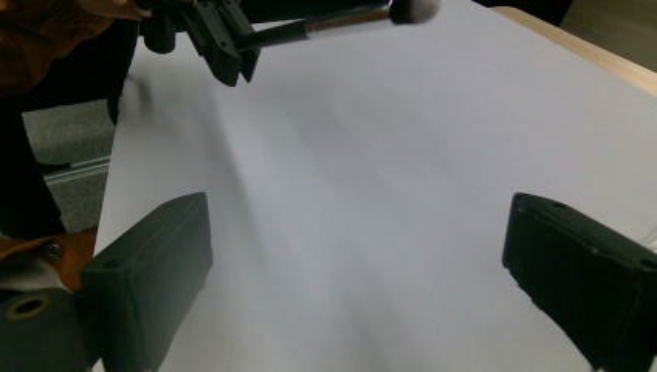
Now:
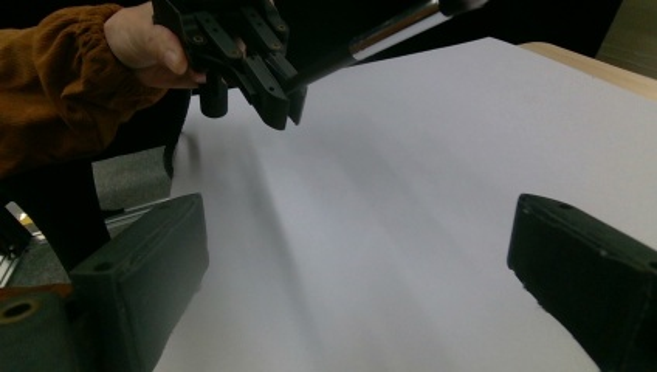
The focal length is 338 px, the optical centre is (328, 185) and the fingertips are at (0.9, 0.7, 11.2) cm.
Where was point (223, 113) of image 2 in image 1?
[170, 50]
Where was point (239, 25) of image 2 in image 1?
out of view
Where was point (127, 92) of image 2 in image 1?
[62, 16]
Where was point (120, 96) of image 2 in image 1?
[52, 21]
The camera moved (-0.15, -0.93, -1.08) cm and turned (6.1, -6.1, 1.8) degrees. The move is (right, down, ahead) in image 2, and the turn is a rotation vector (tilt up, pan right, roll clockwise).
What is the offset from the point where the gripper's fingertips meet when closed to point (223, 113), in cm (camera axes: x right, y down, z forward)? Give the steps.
Same point in image 1: (170, 50)
Lens distortion: small
With the camera's turn undone = (170, 50) rotated by (-6.1, 6.1, -1.8) degrees = (213, 99)
Shift in y = 99 - 113 = -14 px
Pixels from centre = 99 - 185 = -86 px
Depth = (focal length * move down - pixels from centre * move ahead) / shift = (338 * (-0.93) - (-86) * (-1.08)) / (-14) = (-314.34 - 92.88) / (-14) = -407.22 / (-14) = 29.1 cm
Right of the camera = (x - centre x) * depth / focal length = (223 - 328) * 29.1 / 338 = -9.0 cm
Down from the camera = (y - centre y) * depth / focal length = (113 - 185) * 29.1 / 338 = -6.2 cm
From the fingertips = (right, down, depth) - fingertips = (-9.0, -6.2, 29.1) - (0.9, 0.7, 11.2) = (-9.9, -6.9, 17.9) cm
Would the fingertips close on that exact spot? no
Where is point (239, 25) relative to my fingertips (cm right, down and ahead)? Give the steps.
Same point in image 1: out of view, so can't triangulate
Estimated depth: about 22.2 cm
Right of the camera = (x - centre x) * depth / focal length = (239 - 328) * 22.2 / 338 = -5.8 cm
Down from the camera = (y - centre y) * depth / focal length = (25 - 185) * 22.2 / 338 = -10.5 cm
From the fingertips = (right, down, depth) - fingertips = (-5.8, -10.5, 22.2) - (0.9, 0.7, 11.2) = (-6.7, -11.2, 11.0) cm
Would the fingertips close on that exact spot? no
